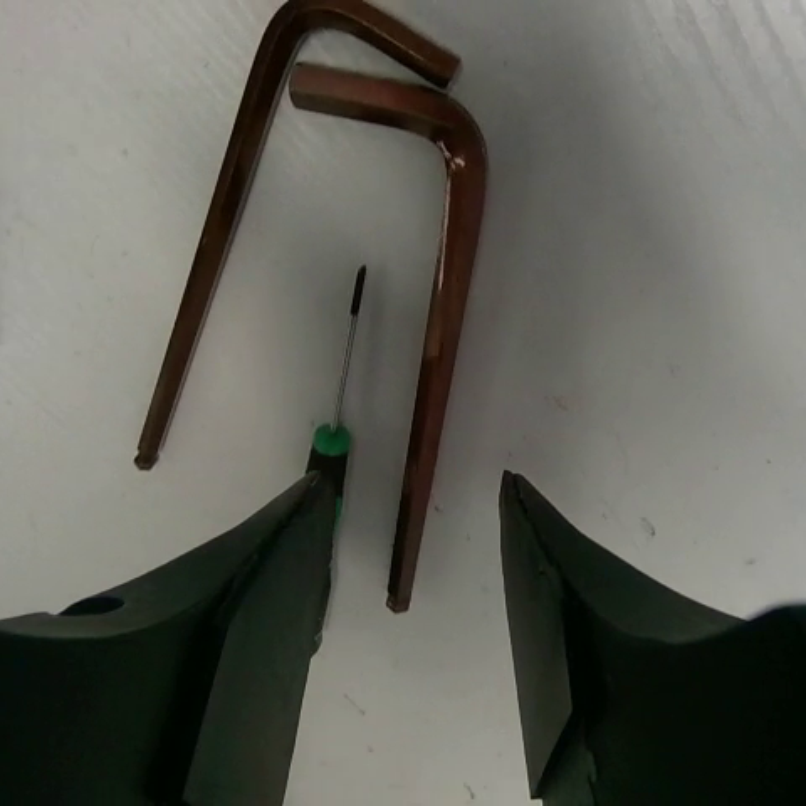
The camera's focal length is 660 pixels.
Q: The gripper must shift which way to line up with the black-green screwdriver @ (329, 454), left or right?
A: Looks like left.
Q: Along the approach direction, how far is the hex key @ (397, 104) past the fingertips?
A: Looks like 44 mm.
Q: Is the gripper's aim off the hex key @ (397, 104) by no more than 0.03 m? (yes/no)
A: No
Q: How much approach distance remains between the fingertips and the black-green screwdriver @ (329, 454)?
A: The black-green screwdriver @ (329, 454) is 22 mm ahead.
